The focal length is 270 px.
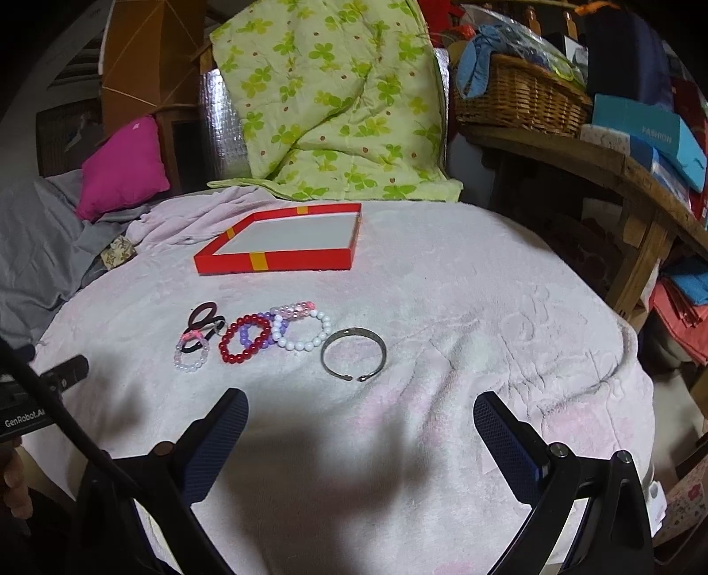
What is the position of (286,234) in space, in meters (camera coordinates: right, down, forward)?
(-0.138, -0.147, 0.491)

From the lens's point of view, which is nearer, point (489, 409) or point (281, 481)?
point (489, 409)

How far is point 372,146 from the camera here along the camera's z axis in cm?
78.0

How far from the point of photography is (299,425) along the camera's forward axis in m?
0.205

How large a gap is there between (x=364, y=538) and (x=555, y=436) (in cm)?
18.1

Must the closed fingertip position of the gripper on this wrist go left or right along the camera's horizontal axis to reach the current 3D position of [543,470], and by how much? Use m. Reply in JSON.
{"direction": "right", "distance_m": 0.052}

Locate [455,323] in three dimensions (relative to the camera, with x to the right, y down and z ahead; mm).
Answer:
(110, 14, 299)

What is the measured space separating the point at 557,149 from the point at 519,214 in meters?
0.610

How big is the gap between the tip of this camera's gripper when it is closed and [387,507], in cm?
10.5

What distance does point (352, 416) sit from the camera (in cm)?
21.1

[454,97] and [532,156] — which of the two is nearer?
[532,156]

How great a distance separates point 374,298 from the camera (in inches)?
13.25

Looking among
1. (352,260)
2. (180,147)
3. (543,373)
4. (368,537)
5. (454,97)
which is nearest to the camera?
(368,537)

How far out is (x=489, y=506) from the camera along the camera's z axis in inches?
5.68

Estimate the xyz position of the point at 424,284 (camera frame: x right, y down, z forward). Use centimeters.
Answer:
(8.9, -3.7, 36.2)

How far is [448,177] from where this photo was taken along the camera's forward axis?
0.870 metres

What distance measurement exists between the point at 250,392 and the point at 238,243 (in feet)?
1.134

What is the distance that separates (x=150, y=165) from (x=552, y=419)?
114.3cm

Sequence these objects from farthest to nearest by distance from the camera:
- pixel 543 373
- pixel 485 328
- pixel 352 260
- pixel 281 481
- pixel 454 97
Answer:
pixel 454 97 > pixel 352 260 > pixel 485 328 > pixel 543 373 > pixel 281 481

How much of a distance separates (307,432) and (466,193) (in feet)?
3.640

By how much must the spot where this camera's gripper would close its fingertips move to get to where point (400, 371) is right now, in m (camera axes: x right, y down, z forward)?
(0.037, 0.019, 0.118)

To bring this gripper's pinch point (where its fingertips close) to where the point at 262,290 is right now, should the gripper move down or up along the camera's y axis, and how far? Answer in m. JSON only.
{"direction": "up", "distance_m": 0.066}

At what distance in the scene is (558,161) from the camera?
395 millimetres

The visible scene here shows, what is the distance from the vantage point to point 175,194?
0.815 metres

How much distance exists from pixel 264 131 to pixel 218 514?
3.519ft

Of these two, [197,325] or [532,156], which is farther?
[532,156]

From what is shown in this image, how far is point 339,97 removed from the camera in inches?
28.94
